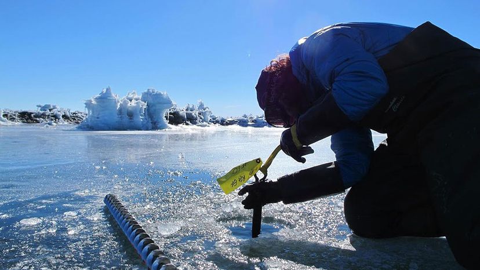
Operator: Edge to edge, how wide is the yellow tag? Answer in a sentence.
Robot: Edge to edge, the yellow tag spans 0.2 ft.
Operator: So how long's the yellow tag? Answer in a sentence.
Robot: At its longest, the yellow tag measures roughly 0.6 ft.
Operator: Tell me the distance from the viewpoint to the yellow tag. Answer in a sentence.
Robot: From where the picture was taken, the yellow tag is about 5.1 ft away.
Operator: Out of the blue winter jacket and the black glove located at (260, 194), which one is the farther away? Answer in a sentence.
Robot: Given the blue winter jacket and the black glove located at (260, 194), the farther one from the lens is the black glove.
